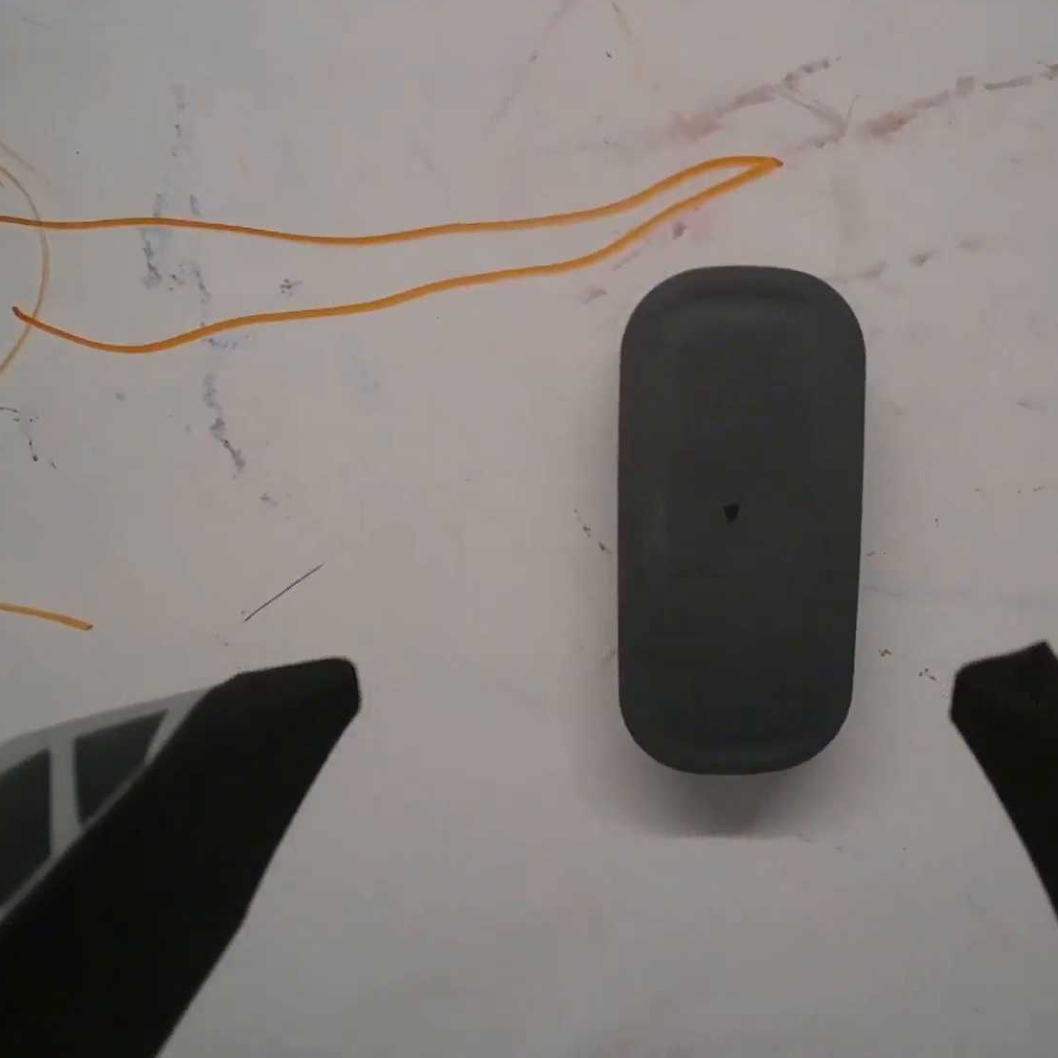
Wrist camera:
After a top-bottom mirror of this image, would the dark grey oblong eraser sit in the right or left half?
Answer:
right
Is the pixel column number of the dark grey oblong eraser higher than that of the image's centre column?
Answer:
yes
